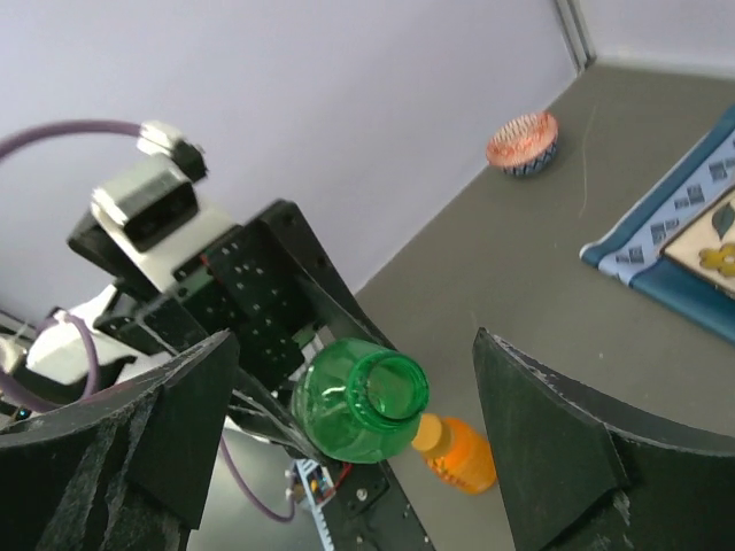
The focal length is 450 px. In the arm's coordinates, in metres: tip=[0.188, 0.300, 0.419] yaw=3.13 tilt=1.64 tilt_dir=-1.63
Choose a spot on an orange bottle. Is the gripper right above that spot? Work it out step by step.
Orange bottle: at (459, 454)
Going straight down, the gripper lands at: (420, 396)
Error right in the picture ≈ -0.102 m (measured in the arm's xy plane; from this camera angle, the point appears right of the landing spot)
Error up in the picture ≈ 0.103 m (measured in the arm's xy plane; from this camera angle, the point appears below the landing spot)
Picture right, in the arm's axes = (cos(yaw), sin(yaw)) = (cos(3.13), sin(3.13)) = (-1.000, 0.012)
Picture up, in the arm's axes = (-sin(yaw), cos(yaw)) = (-0.012, -1.000)
Move = error right × picture right + error up × picture up = -0.102 × (-1.000, 0.012) + 0.103 × (-0.012, -1.000) = (0.101, -0.104) m
Target = tip + move = (0.188, 0.300) + (0.101, -0.104) = (0.289, 0.196) m
Distance to move = √(0.101² + (-0.104)²) = 0.145 m
Lined up (within 0.02 m)? 0.145 ≥ 0.02, so no
